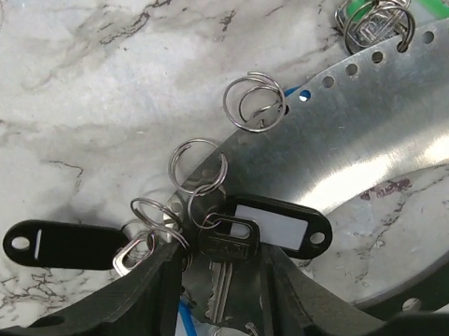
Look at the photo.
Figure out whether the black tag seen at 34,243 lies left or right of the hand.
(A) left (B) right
A
